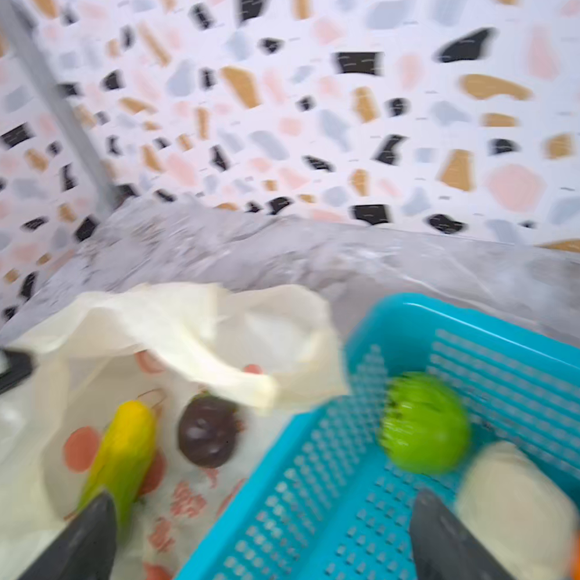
Query: The green fruit at pixel (425, 425) is fixed in place; which horizontal direction should the teal basket at pixel (301, 570) be shifted to reach it?
Result: right
Query: Vertically in the image, from the teal basket at pixel (301, 570) to the green fruit at pixel (425, 425): up or down?
Result: up
